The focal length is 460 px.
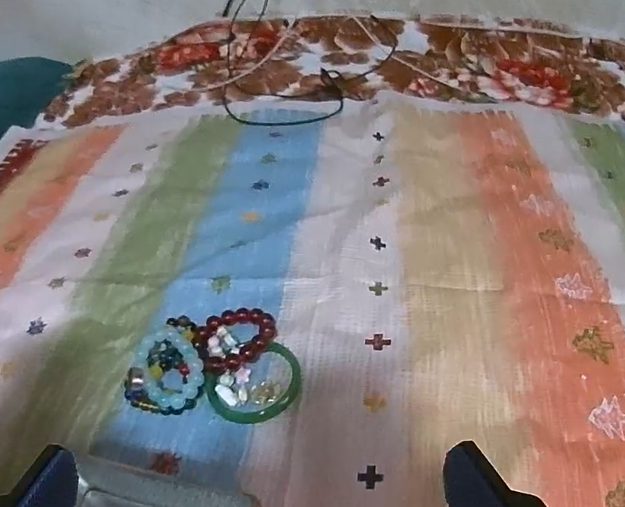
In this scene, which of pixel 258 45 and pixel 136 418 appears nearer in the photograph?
pixel 136 418

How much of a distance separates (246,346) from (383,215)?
20.2 centimetres

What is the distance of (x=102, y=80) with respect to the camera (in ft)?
2.923

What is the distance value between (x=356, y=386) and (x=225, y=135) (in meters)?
0.461

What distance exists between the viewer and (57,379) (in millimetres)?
342

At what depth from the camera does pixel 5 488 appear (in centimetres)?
25.6

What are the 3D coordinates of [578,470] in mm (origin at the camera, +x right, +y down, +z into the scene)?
(187, 138, 253)

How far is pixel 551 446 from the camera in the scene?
27.0 cm

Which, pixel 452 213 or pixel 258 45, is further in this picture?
pixel 258 45

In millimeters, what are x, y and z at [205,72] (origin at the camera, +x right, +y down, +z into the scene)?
(-201, -365, 851)

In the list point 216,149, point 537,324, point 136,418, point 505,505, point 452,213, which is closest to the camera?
point 505,505

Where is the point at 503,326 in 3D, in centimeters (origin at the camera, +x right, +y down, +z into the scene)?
(15.7, 5.5, 35.2)

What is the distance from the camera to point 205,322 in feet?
1.267

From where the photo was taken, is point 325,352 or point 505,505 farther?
point 325,352

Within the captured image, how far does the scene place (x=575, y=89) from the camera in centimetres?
70.1

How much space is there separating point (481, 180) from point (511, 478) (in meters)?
0.362

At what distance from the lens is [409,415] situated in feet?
0.978

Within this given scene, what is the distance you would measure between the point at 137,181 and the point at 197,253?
0.195 m

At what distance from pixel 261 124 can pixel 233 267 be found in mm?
321

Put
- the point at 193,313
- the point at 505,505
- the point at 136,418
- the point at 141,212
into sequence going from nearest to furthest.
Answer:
the point at 505,505 < the point at 136,418 < the point at 193,313 < the point at 141,212

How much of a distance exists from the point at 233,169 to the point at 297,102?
0.727ft

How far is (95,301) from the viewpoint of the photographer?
0.415 m

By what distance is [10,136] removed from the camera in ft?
2.525
